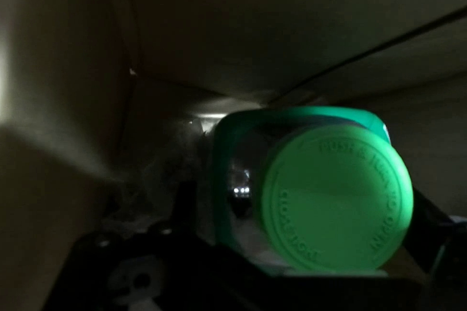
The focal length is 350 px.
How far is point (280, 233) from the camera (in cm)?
12.4
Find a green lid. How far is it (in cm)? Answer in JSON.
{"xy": [335, 207], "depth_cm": 12.6}
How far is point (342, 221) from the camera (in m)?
0.13
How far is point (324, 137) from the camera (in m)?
0.12
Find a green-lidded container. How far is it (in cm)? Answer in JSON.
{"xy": [310, 171], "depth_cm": 12.5}
